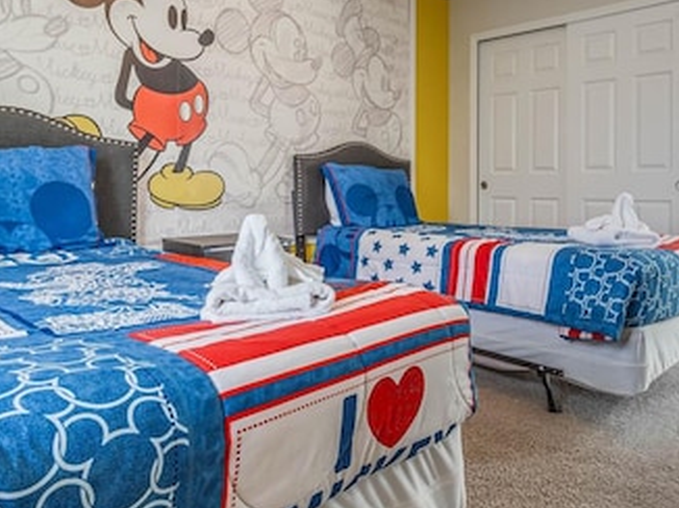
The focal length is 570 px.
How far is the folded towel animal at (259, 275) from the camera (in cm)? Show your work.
Edge pixels: (204, 298), (335, 298)
Actual size ≈ 29.9 cm
Size in the image = 335 - 204 = 131 px
Distance from the camera = focal length · actual size / size in the image = 570 · 29.9 / 131 = 130.1 cm
